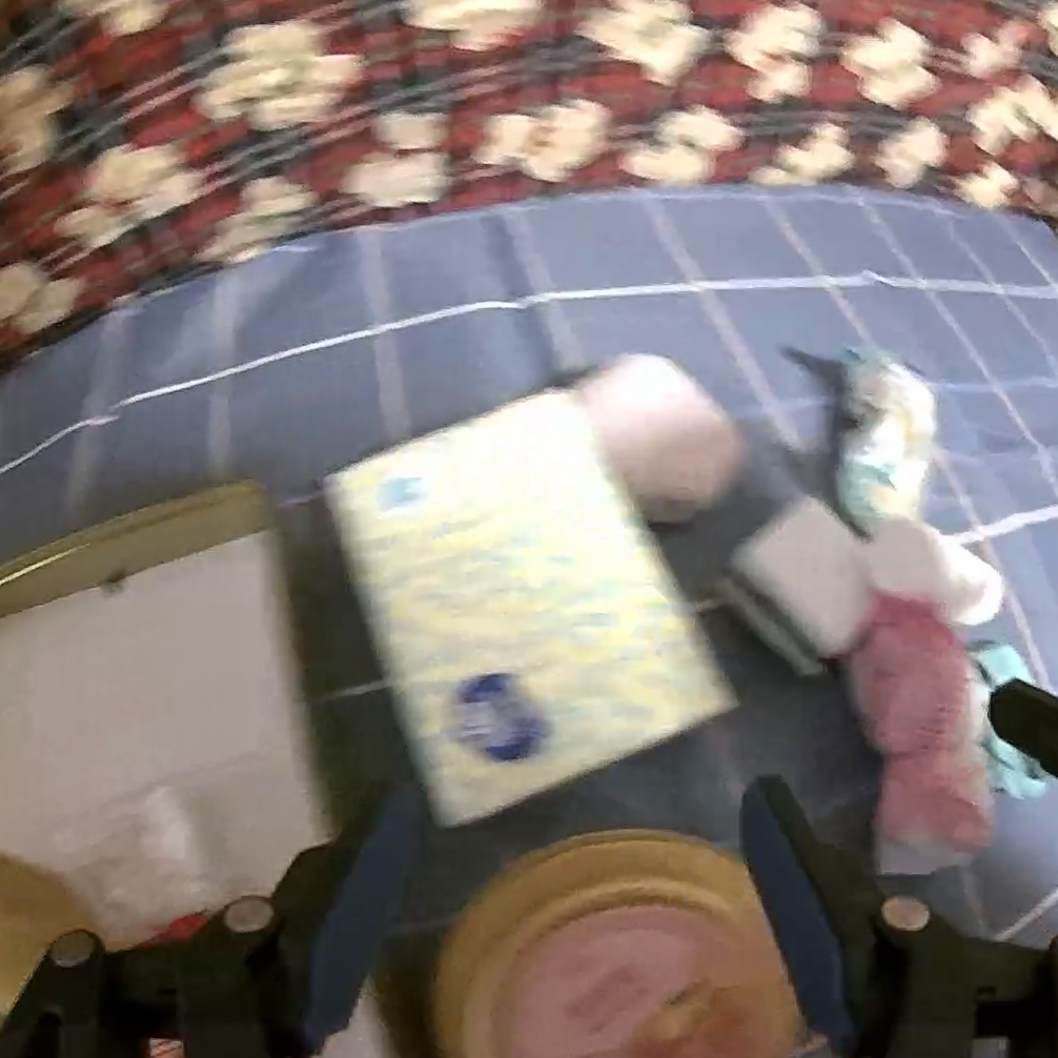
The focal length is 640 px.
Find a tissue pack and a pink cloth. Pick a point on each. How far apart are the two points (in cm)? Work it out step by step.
Tissue pack: at (520, 601), depth: about 19.7 cm
Pink cloth: at (921, 727), depth: about 20.8 cm
Gap in the image plane: about 15.1 cm
Depth gap = 20.8 - 19.7 = 1.1 cm
Total distance = sqrt(gap in the image plane^2 + depth gap^2) = sqrt(15.1^2 + 1.1^2) = 15.1 cm
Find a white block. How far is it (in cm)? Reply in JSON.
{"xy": [806, 590], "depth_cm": 23.3}
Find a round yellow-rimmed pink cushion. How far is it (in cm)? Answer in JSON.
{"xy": [616, 990], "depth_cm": 16.3}
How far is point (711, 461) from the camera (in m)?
0.251
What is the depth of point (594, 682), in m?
0.191
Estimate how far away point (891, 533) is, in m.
0.224
